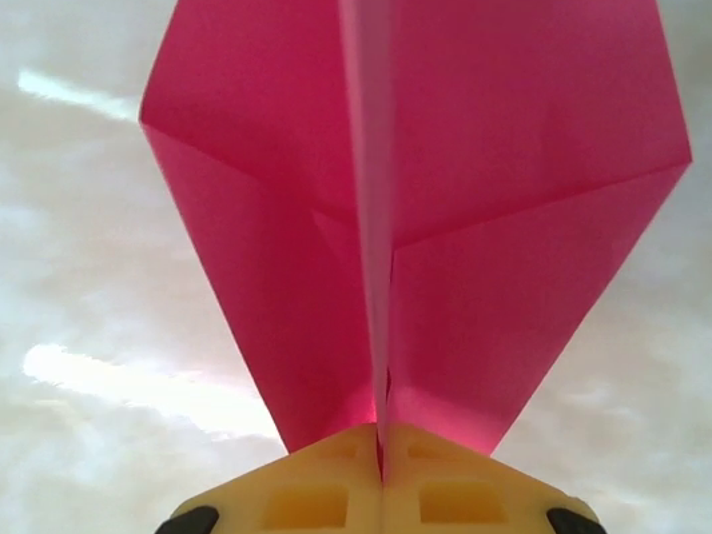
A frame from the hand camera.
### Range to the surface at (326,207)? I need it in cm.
around 10.6 centimetres

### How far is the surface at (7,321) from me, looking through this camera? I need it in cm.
around 13.5 centimetres

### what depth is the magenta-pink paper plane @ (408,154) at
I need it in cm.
around 10.7 centimetres

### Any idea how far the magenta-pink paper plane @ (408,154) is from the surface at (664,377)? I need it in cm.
around 9.4 centimetres

